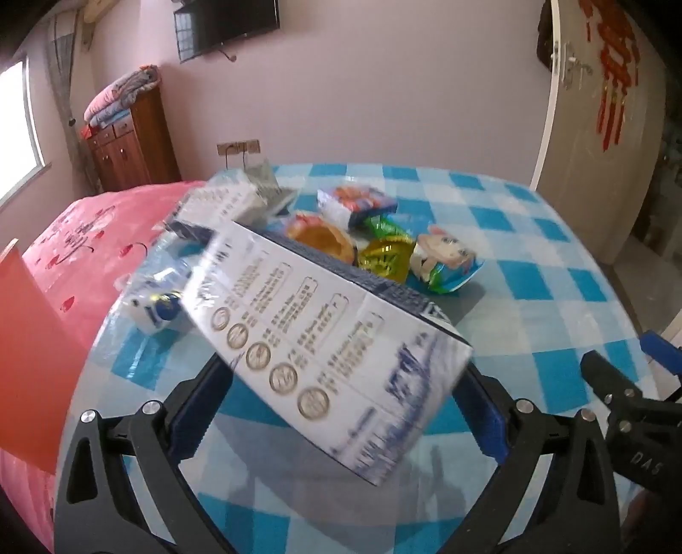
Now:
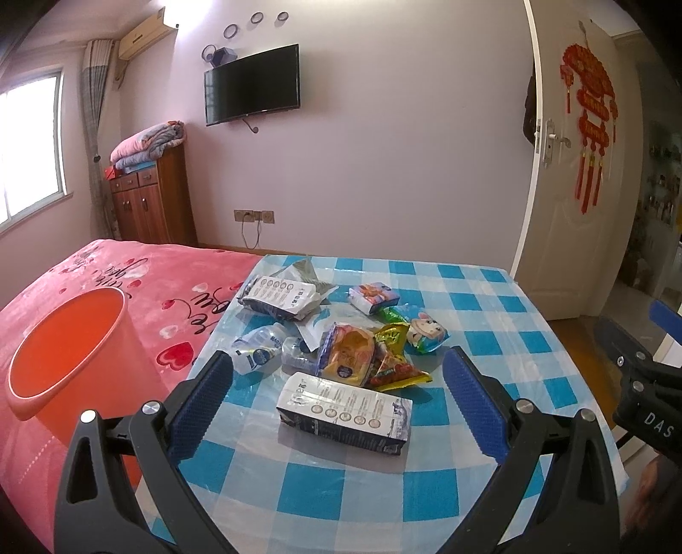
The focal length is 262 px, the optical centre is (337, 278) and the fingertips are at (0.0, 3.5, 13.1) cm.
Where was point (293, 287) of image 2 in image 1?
[228, 193]
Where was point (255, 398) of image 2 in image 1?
[162, 372]
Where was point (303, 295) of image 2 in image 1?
[238, 201]
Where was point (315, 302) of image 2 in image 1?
[255, 211]
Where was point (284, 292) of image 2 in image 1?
[215, 203]
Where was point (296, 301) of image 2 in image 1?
[227, 211]
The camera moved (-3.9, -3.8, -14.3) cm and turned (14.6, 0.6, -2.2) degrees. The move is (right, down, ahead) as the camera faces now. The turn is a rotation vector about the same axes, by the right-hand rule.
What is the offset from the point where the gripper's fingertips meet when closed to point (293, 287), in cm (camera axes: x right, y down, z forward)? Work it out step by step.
Match in image 1: (228, 193)
Lens distortion: too large to triangulate
Depth ~ 38.1 cm
Right of the camera = (x - centre x) * depth / focal length = (293 - 337) * 38.1 / 262 = -6.4 cm
Down from the camera = (y - centre y) * depth / focal length = (287 - 278) * 38.1 / 262 = 1.3 cm
Offset = (right, down, depth) - fingertips = (-6.4, 1.3, 38.1) - (0.0, 3.5, 13.1) = (-6.4, -2.2, 25.0) cm
Would the fingertips close on that exact spot? no
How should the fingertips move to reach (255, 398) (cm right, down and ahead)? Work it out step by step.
Match in image 1: (162, 372)
Lens distortion: too large to triangulate
Depth ~ 27.3 cm
Right of the camera ~ -9.5 cm
Down from the camera ~ 14.0 cm
Offset = (right, down, depth) - fingertips = (-9.5, 14.0, 27.3) - (0.0, 3.5, 13.1) = (-9.5, 10.5, 14.2) cm
Would the fingertips close on that exact spot? no
